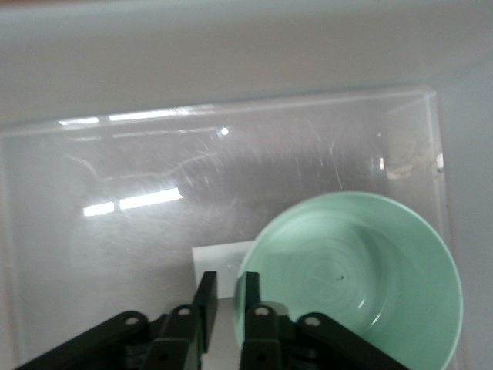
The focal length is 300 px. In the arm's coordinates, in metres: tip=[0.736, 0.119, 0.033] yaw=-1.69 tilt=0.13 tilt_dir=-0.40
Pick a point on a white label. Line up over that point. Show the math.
White label: pixel (219, 258)
Spot straight below the gripper: (231, 284)
Offset right in the picture: about -0.007 m
Offset up in the picture: about 0.017 m
Picture right, in the arm's axes = (cos(yaw), sin(yaw)) = (cos(-1.69), sin(-1.69)) = (-0.119, -0.993)
Picture up, in the arm's axes = (-sin(yaw), cos(yaw)) = (0.993, -0.119)
Move = offset right * picture right + offset up * picture up = -0.007 * (-0.119, -0.993) + 0.017 * (0.993, -0.119) = (0.018, 0.005) m
Goal = tip + move = (0.736, 0.119) + (0.018, 0.005) = (0.754, 0.124) m
Distance to move = sqrt(0.018^2 + 0.005^2) = 0.019 m
Lined up to begin with (within 0.02 m)? 0.019 < 0.02, so yes
